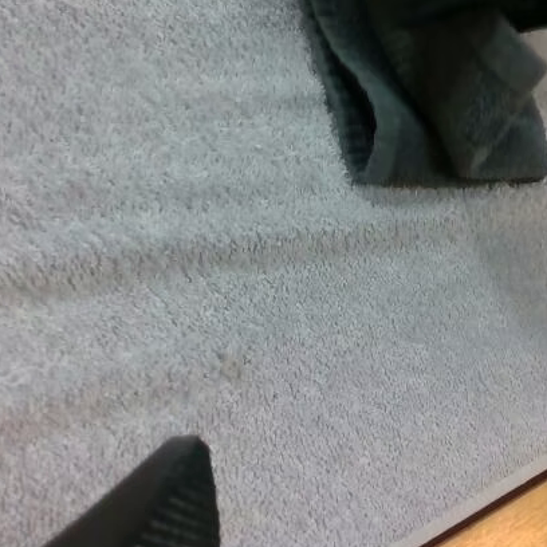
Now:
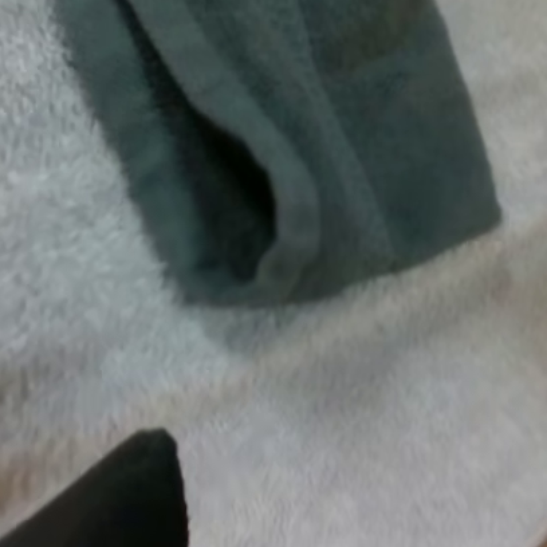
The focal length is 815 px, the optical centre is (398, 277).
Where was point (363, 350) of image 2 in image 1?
[439, 246]
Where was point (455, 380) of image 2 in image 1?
[514, 290]
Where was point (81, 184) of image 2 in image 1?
[248, 86]
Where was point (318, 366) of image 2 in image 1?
[404, 247]
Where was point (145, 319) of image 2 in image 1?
[284, 179]
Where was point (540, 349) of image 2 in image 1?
out of view
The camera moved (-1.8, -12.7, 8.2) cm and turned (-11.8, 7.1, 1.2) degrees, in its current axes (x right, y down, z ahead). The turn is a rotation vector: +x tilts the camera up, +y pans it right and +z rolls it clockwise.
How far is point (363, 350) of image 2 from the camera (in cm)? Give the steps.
In image 1: (439, 246)
Lens distortion: small
Corrected for the turn = (439, 246) rotated by (11.8, -7.1, -1.2) degrees = (335, 74)
Disparity in y = 74 - 350 = -276 px
Pixels from centre = 74 - 277 = -203 px
Depth = (focal length * move down - pixels from centre * move ahead) / disparity = (815 * (-12.7) - (-203) * 8.2) / (-276) = (-10350.5 - (-1664.6)) / (-276) = -8685.9 / (-276) = 31.5 cm
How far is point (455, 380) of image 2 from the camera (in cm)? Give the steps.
In image 1: (514, 290)
Lens distortion: small
Corrected for the turn = (514, 290) rotated by (11.8, -7.1, -1.2) degrees = (412, 119)
Disparity in y = 119 - 380 = -261 px
Pixels from centre = 119 - 277 = -158 px
Depth = (focal length * move down - pixels from centre * move ahead) / disparity = (815 * (-12.7) - (-158) * 8.2) / (-261) = (-10350.5 - (-1295.6)) / (-261) = -9054.9 / (-261) = 34.7 cm
